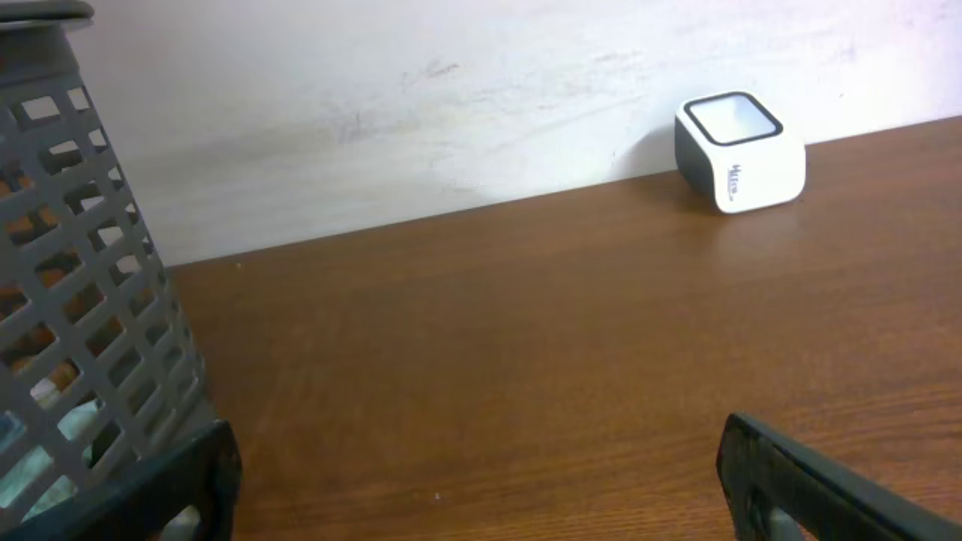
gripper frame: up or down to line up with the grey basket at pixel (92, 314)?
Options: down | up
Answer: down
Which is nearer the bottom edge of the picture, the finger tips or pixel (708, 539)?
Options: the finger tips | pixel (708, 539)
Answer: pixel (708, 539)
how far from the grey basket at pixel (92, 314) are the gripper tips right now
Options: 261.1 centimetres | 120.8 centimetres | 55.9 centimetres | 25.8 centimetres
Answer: 25.8 centimetres
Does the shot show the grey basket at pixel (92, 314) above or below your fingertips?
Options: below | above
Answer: above
